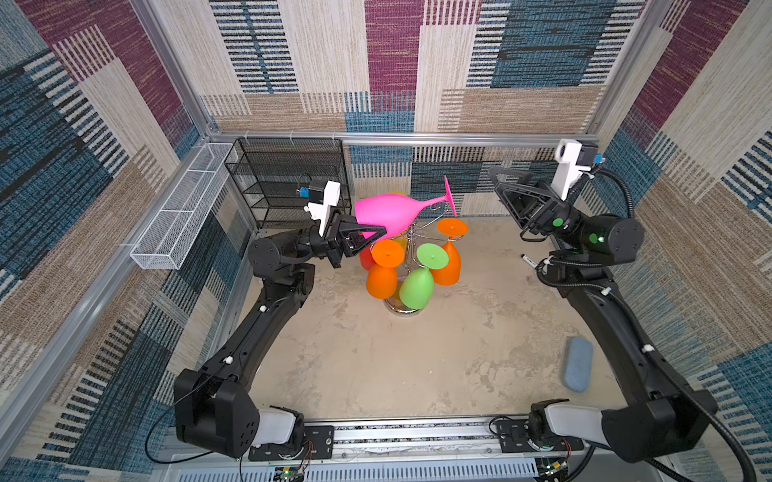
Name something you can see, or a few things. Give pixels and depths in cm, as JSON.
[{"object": "white wire mesh basket", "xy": [165, 244], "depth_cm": 71.3}, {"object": "aluminium mounting rail", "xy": [401, 447], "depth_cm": 74.8}, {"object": "blue grey sponge", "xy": [575, 375], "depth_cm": 83.3}]
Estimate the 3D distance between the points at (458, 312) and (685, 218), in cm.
59.9
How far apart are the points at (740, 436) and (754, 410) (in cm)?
6.9
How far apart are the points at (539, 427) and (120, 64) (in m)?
1.201
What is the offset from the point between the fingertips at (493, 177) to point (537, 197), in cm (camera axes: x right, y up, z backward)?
5.0, -4.0, 4.4
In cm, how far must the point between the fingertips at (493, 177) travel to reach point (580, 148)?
12.5
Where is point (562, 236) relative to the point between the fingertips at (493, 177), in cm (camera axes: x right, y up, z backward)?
12.2, -9.6, -1.8
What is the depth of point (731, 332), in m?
0.597
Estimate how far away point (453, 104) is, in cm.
91.4
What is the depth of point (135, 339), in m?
0.682
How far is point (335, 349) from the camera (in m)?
0.909
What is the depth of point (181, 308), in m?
0.829
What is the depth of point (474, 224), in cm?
123.8
